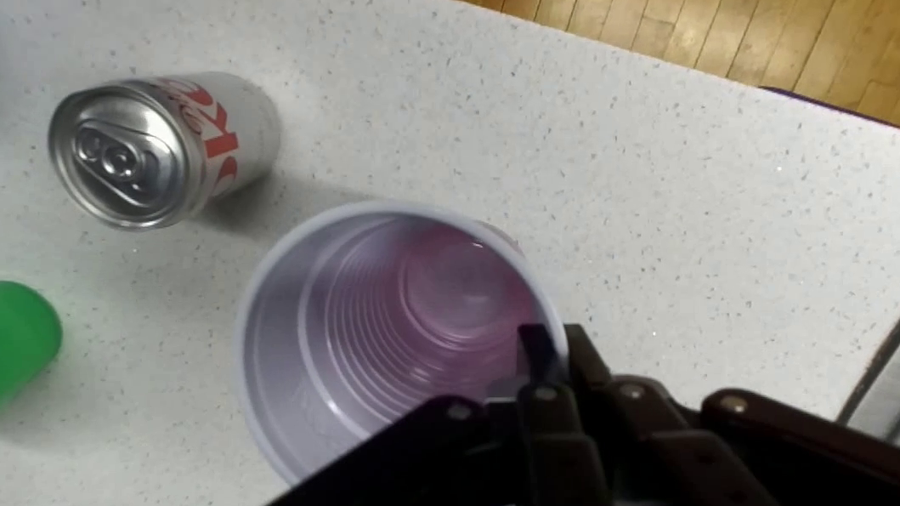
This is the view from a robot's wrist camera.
**What's the actual width across the silver soda can seen at <165, 141>?**
0.055 m

**What distance is the silver soda can seen at <165, 141> from the camera at?**
0.229 m

